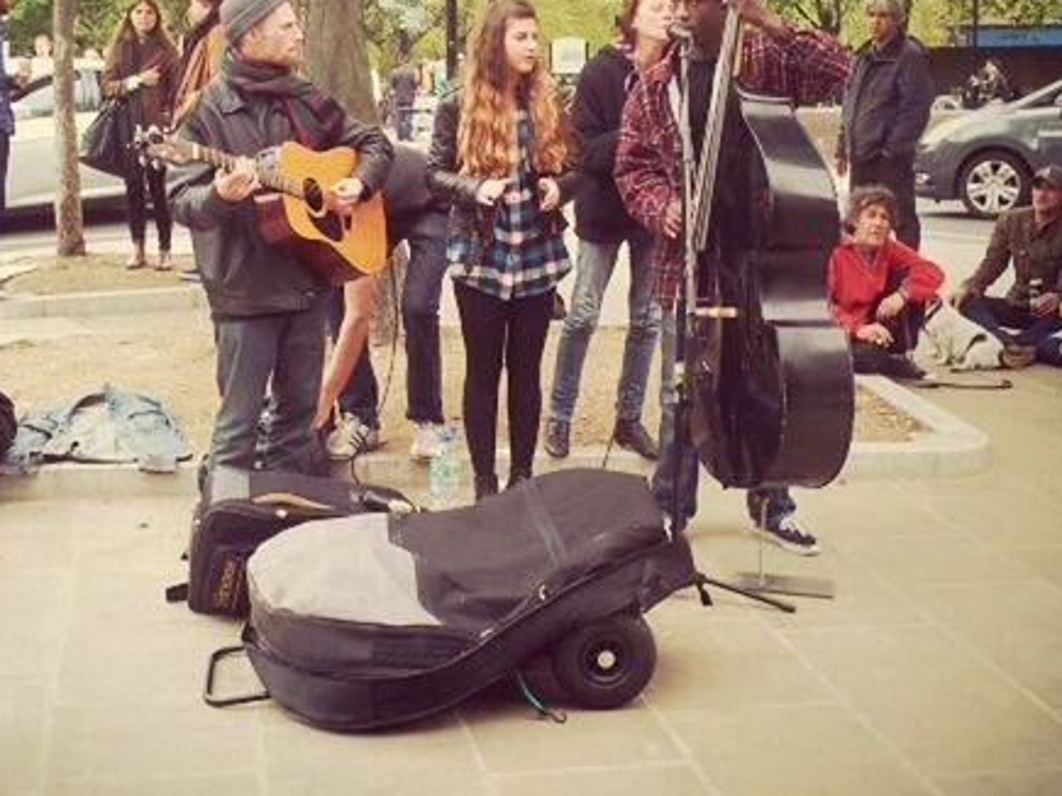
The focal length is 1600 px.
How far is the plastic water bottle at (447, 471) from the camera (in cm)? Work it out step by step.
Endpoints: (447, 424), (444, 507)
Real size ≈ 31.5 cm
Size in pixels = √((447 - 444)² + (507 - 424)²) = 83 px
Distance = focal length × real size / size in pixels = 1600 × 31.5 / 83 = 607.2 cm
